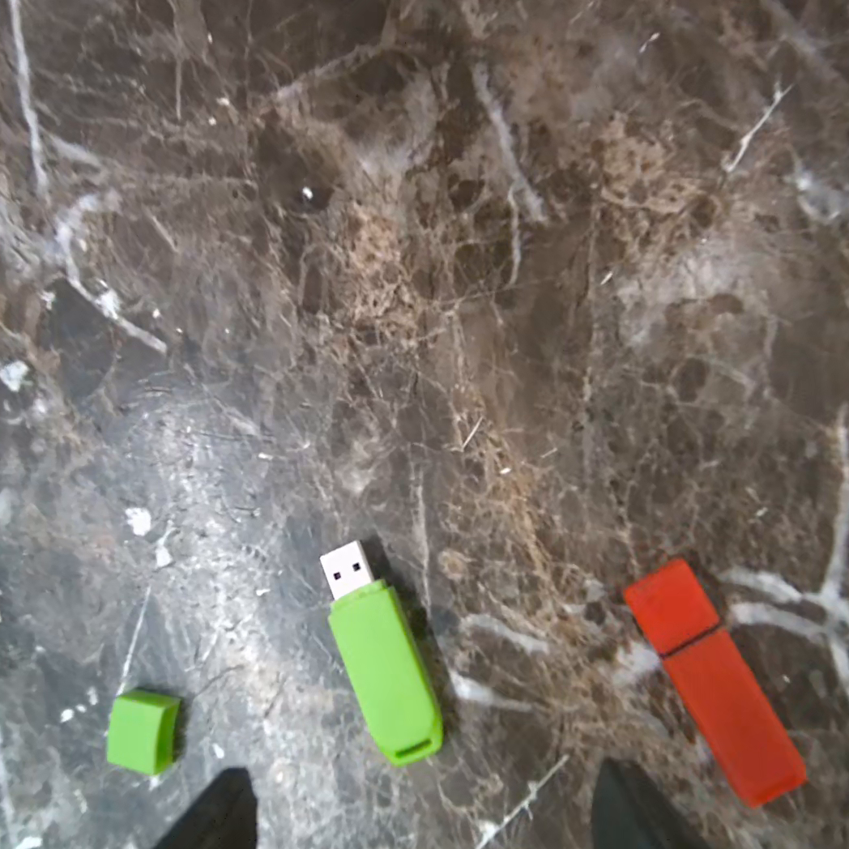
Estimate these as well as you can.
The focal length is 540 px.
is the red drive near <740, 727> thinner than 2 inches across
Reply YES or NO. YES
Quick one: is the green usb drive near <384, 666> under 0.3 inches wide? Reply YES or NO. NO
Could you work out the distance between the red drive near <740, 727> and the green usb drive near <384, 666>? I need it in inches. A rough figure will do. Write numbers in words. three inches
